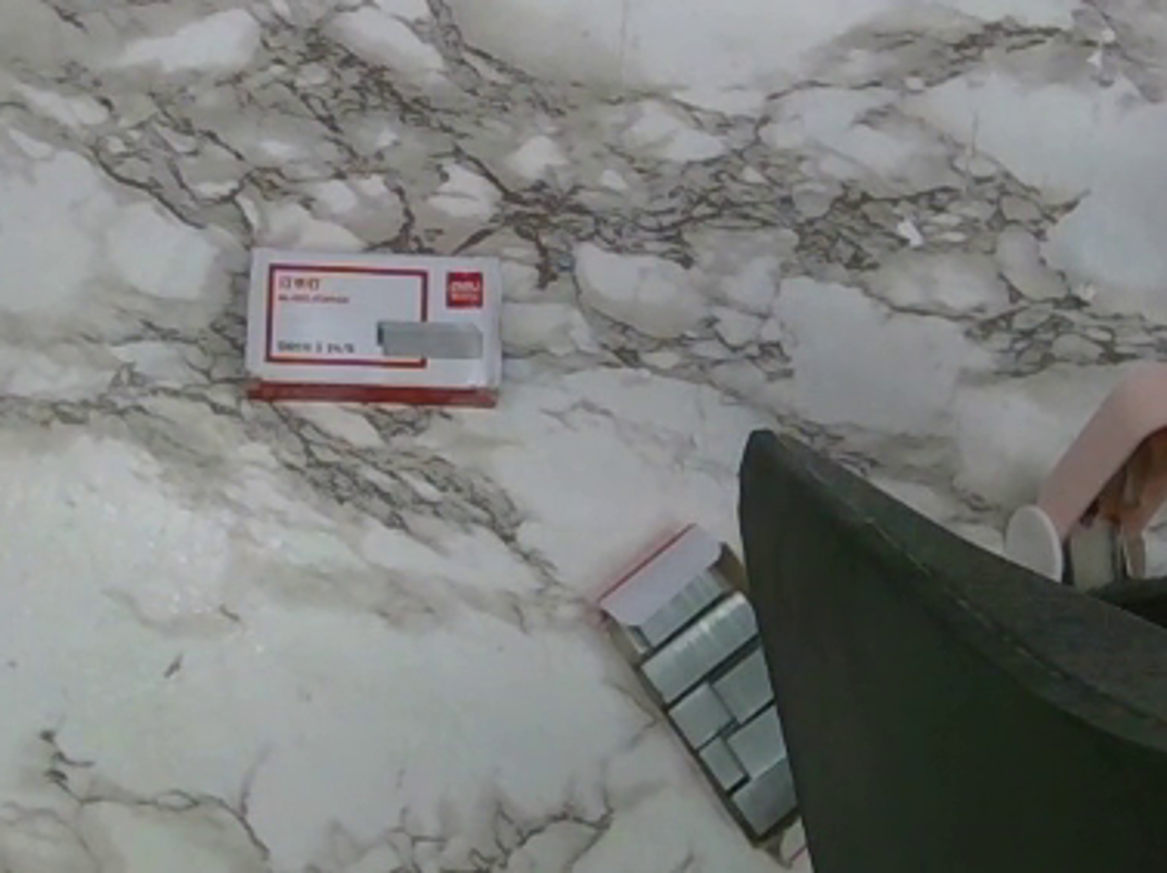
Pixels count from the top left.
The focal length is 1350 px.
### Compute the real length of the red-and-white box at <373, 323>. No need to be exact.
67 mm.

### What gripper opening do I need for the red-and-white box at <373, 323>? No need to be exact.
39 mm.

